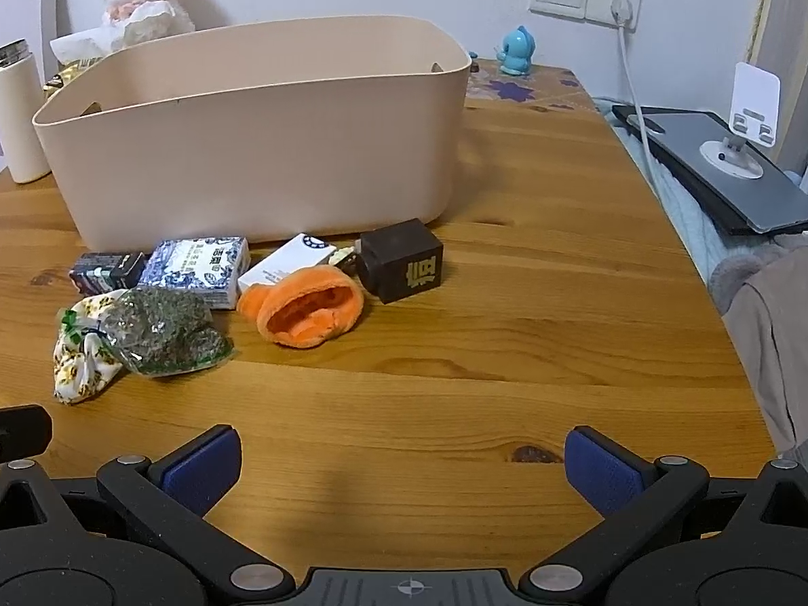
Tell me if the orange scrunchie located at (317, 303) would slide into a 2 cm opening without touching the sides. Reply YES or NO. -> NO.
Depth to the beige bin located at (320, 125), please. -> Looks like 27.2 cm.
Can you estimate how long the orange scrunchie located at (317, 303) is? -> My estimate is 6.1 cm.
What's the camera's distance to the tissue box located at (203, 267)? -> The camera is 28.6 cm from the tissue box located at (203, 267).
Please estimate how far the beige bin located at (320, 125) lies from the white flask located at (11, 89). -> Just about 37.8 cm.
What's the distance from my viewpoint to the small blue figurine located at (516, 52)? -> Depth: 62.6 cm.
